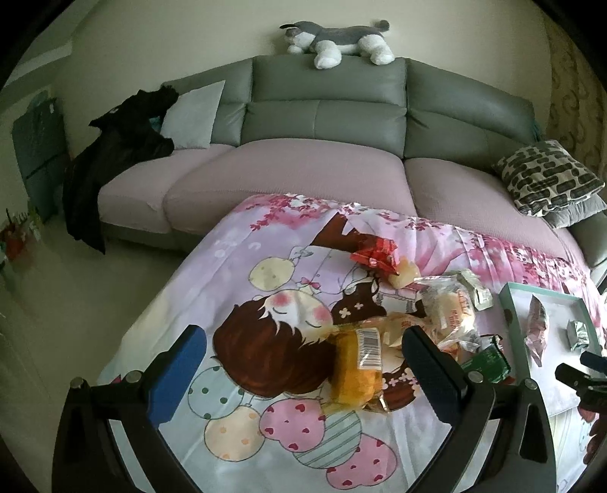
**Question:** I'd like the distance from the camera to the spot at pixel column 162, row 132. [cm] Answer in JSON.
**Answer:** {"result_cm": 95.1}

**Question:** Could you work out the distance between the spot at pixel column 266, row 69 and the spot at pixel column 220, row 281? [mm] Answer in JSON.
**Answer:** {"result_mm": 1182}

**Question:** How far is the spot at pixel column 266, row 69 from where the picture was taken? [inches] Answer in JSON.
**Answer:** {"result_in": 35.5}

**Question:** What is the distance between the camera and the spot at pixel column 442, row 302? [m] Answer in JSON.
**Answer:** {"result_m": 0.221}

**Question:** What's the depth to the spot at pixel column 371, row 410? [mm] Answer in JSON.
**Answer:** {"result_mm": 197}

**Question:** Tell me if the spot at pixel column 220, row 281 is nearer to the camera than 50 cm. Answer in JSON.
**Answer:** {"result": true}

